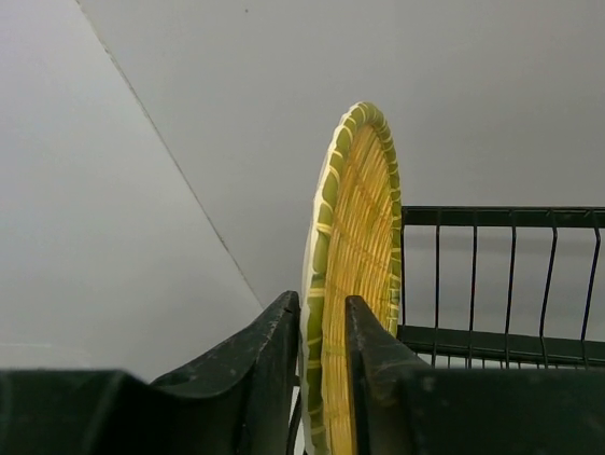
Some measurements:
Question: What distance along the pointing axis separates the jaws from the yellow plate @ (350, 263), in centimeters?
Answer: approx. 3.5 cm

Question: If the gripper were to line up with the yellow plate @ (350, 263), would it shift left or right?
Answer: right

